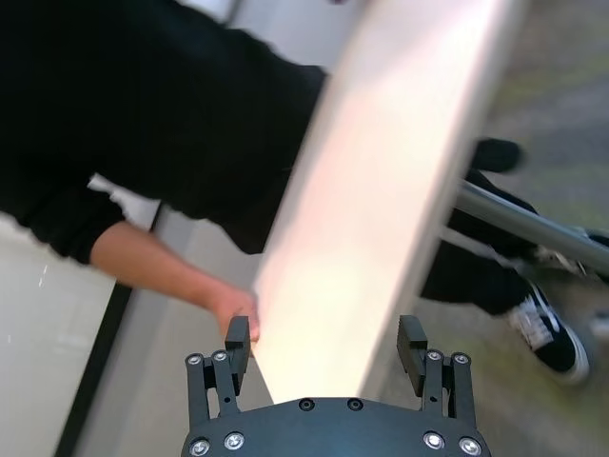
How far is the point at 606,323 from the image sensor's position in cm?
76.4

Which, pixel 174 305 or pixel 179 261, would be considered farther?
pixel 174 305

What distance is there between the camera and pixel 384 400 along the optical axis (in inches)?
55.90

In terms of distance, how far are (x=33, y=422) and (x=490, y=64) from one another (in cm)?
151.4

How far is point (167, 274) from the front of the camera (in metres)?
0.569

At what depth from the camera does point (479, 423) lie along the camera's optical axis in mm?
1024

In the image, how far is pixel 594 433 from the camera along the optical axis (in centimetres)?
78.3

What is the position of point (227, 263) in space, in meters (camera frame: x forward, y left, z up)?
(1.329, 0.257, -0.109)

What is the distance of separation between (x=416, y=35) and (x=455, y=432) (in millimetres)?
362

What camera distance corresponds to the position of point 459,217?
88.6cm

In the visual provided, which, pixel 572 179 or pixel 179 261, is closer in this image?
pixel 179 261

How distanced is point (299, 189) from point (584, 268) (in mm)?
755

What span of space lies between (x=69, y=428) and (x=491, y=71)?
1475mm

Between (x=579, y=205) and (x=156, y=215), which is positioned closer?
(x=579, y=205)

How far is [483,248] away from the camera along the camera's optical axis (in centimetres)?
122.0

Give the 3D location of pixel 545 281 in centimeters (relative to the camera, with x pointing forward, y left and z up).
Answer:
(98.9, -65.6, -13.0)

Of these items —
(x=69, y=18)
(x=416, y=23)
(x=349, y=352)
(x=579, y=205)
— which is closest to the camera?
(x=349, y=352)

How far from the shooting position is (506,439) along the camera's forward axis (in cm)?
94.3

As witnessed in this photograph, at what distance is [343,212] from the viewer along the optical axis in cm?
37.1

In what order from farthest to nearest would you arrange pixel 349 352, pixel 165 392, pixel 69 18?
pixel 165 392
pixel 69 18
pixel 349 352

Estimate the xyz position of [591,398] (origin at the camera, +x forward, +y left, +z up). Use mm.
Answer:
(807, -634, -361)

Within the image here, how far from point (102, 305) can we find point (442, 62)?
4.083 feet

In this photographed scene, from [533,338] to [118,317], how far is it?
120.7 centimetres
